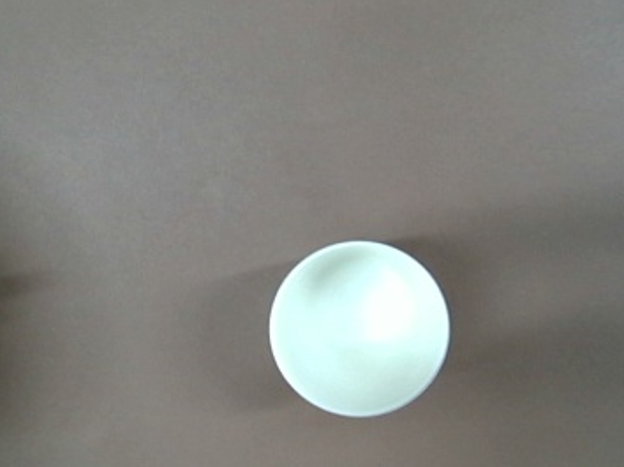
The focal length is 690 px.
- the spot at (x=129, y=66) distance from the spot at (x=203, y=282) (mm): 122
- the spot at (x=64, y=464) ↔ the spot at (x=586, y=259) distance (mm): 314
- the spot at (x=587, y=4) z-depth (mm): 362
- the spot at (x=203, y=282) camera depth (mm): 375
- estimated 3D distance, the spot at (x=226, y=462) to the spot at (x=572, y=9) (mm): 308
